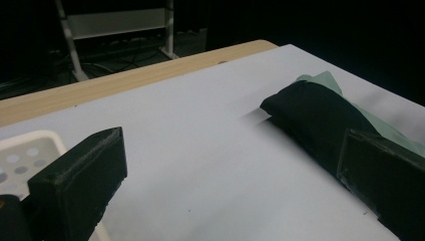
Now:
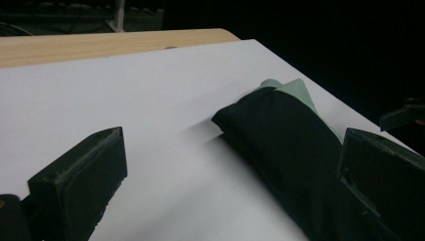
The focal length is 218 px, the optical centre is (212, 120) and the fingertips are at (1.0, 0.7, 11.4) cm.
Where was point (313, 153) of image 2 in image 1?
[339, 123]
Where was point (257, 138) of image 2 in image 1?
[294, 114]
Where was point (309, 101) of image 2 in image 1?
[337, 88]
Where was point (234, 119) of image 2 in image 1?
[276, 105]
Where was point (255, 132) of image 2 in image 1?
[292, 111]
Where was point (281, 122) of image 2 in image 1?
[311, 103]
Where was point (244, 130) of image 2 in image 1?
[284, 110]
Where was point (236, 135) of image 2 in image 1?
[279, 115]
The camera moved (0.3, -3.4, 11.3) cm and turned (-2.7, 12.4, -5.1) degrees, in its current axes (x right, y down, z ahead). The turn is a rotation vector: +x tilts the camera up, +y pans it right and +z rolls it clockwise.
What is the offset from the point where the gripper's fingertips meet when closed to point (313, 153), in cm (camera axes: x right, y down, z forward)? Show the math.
Match in image 1: (339, 123)
Lens distortion: small
Without the rotation = (339, 123) rotated by (2.7, -12.4, 5.1) degrees = (282, 121)
Disparity in y = 121 − 153 = -32 px
Pixels from centre = 121 − 120 = 1 px
Depth = (focal length × move down − pixels from centre × move ahead) / disparity = (218 × (-3.4) − 1 × 11.3) / (-32) = (-741.2 − 11.3) / (-32) = -752.5 / (-32) = 23.5 cm
Right of the camera = (x − centre x) × depth / focal length = (313 − 212) × 23.5 / 218 = 10.9 cm
Down from the camera = (y − centre y) × depth / focal length = (153 − 120) × 23.5 / 218 = 3.6 cm
From the fingertips = (right, down, depth) − fingertips = (10.9, 3.6, 23.5) − (1.0, 0.7, 11.4) = (9.9, 2.9, 12.1) cm
Is that point where the fingertips would close? no
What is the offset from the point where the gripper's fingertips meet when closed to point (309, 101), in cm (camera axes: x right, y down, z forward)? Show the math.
Match in image 1: (337, 88)
Lens distortion: small
Without the rotation = (337, 88) rotated by (2.7, -12.4, 5.1) degrees = (284, 89)
Disparity in x = 284 − 309 = -25 px
Pixels from centre = 284 − 212 = 72 px
Depth = (focal length × move right − pixels from centre × move ahead) / disparity = (218 × 0.3 − 72 × 11.3) / (-25) = (65.4 − 813.6) / (-25) = -748.2 / (-25) = 29.9 cm
Right of the camera = (x − centre x) × depth / focal length = (309 − 212) × 29.9 / 218 = 13.3 cm
Down from the camera = (y − centre y) × depth / focal length = (101 − 120) × 29.9 / 218 = -2.6 cm
From the fingertips = (right, down, depth) − fingertips = (13.3, -2.6, 29.9) − (1.0, 0.7, 11.4) = (12.3, -3.3, 18.5) cm
Is that point where the fingertips would close? no
